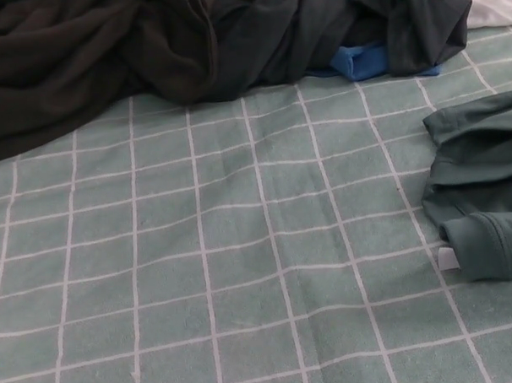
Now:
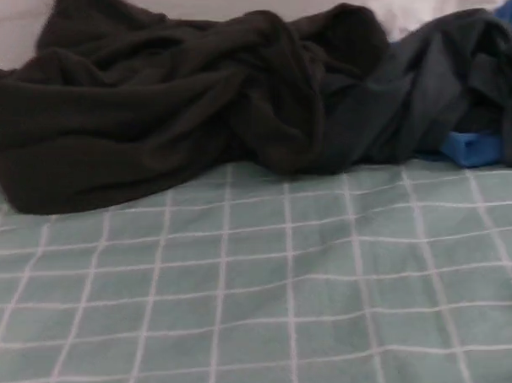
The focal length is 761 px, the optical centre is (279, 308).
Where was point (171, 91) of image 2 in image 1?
[58, 35]
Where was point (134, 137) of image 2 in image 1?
[28, 86]
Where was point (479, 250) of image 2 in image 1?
[369, 164]
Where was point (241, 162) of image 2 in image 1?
[140, 95]
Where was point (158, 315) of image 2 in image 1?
[77, 263]
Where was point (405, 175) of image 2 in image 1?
[299, 94]
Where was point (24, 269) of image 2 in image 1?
out of view
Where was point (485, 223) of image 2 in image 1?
[374, 136]
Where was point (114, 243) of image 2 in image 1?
[25, 193]
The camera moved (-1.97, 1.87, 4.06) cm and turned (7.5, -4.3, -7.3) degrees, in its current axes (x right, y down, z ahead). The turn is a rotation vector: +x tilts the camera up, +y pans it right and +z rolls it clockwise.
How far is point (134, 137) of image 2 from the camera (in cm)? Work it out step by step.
Same point in image 1: (28, 86)
Lens distortion: small
With the camera's turn undone = (28, 86) rotated by (-7.5, 4.3, 7.3) degrees = (119, 169)
Disparity in y = 169 - 137 = 32 px
Pixels from centre = 169 - 308 = -139 px
Depth = (focal length * move down - pixels from centre * move ahead) / disparity = (761 * 1.87 - (-139) * 4.06) / 32 = (1423.07 - (-564.34)) / 32 = 1987.41 / 32 = 62.1 cm
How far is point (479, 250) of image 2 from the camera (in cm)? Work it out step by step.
Same point in image 1: (369, 164)
Lens distortion: small
With the camera's turn undone = (369, 164) rotated by (-7.5, 4.3, 7.3) degrees = (437, 280)
Disparity in x = 437 - 479 = -42 px
Pixels from centre = 437 - 279 = 158 px
Depth = (focal length * move right - pixels from centre * move ahead) / disparity = (761 * (-1.97) - 158 * 4.06) / (-42) = (-1499.17 - 641.48) / (-42) = -2140.65 / (-42) = 51.0 cm
